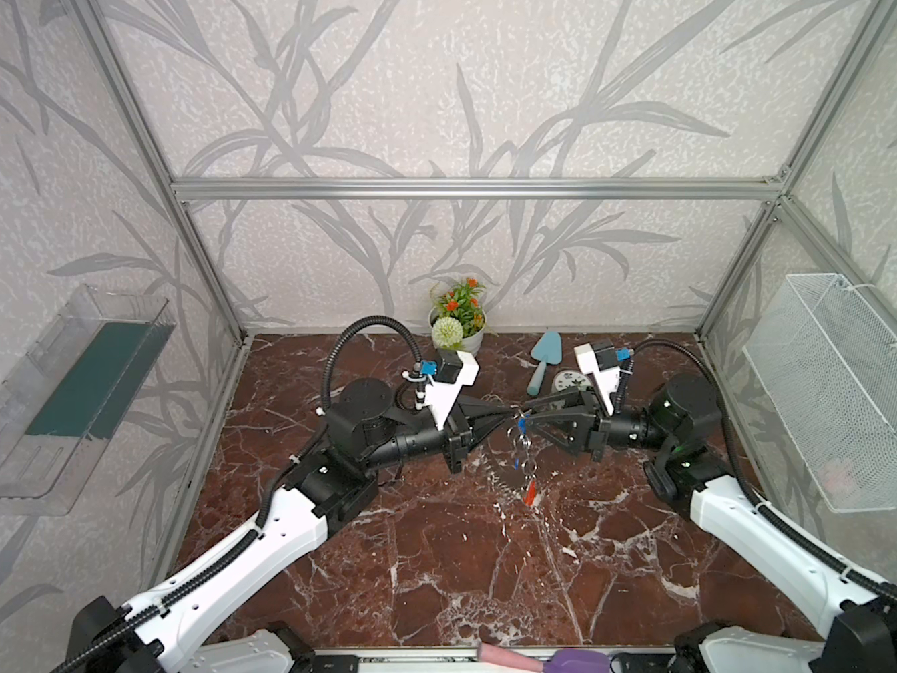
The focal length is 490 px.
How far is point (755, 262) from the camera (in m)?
1.09
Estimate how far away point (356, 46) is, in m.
0.81
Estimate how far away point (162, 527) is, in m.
0.96
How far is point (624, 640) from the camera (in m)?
0.79
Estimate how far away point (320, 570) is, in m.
0.86
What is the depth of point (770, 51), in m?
0.82
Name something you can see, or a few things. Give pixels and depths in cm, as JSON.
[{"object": "white wire basket", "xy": [863, 437], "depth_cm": 79.0}, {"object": "potted artificial flowers", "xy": [457, 320], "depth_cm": 105.1}]
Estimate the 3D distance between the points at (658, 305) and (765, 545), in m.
0.85
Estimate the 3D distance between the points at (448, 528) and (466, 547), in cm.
4.7
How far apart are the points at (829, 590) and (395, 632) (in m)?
0.60
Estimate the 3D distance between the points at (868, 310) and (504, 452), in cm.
65.0
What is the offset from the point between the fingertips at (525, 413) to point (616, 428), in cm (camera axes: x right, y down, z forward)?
11.2, 1.6, -3.3
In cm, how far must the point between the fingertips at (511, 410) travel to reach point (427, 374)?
13.7
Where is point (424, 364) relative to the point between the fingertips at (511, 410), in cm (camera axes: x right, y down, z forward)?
-10.7, -5.8, -9.0
